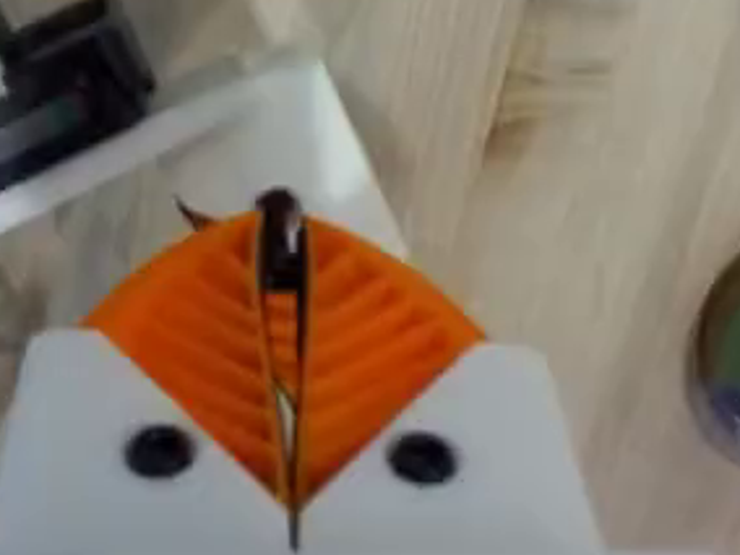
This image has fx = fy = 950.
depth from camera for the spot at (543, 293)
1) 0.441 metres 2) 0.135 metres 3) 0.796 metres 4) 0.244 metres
1
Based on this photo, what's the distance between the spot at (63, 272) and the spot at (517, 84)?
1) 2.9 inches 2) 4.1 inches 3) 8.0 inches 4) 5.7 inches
3
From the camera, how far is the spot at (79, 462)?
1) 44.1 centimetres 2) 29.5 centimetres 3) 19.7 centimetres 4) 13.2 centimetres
4
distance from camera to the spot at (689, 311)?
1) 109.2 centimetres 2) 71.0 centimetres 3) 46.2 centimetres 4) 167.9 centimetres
3
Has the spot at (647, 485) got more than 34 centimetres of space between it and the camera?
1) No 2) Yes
2
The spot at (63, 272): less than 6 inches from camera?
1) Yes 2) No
2
